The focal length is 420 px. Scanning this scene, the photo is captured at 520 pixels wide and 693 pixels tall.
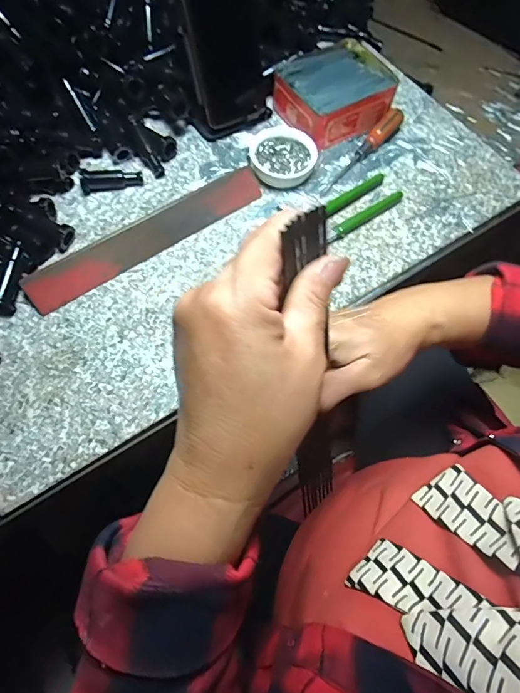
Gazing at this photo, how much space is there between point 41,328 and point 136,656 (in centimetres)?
30.7

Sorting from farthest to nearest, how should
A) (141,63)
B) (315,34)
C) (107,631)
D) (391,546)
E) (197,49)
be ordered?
1. (315,34)
2. (141,63)
3. (197,49)
4. (391,546)
5. (107,631)

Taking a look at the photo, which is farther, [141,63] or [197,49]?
[141,63]

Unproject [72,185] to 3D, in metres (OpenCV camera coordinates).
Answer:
(-0.209, -0.179, 0.462)

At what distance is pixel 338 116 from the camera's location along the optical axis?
47.5 cm

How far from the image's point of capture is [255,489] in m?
0.169

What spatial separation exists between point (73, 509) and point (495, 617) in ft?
2.513

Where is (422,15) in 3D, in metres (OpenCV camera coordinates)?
(0.269, -0.548, 0.687)

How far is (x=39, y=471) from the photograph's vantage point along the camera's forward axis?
340 millimetres

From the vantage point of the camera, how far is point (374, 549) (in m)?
0.278

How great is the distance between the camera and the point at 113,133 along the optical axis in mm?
477

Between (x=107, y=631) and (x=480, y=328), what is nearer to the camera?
(x=107, y=631)

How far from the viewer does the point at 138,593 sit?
0.539 feet

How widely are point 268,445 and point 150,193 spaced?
39.1 cm

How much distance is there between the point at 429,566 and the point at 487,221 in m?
0.384

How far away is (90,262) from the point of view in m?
0.404

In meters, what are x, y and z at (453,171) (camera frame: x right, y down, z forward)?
(0.232, -0.210, 0.498)

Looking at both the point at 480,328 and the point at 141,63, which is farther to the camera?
the point at 141,63

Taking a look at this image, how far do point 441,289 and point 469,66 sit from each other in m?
0.510

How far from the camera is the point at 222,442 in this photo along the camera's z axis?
6.40 inches

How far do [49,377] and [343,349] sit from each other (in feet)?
0.860

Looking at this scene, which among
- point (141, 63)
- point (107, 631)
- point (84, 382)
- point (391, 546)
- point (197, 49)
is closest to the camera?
point (107, 631)

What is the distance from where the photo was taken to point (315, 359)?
0.585ft
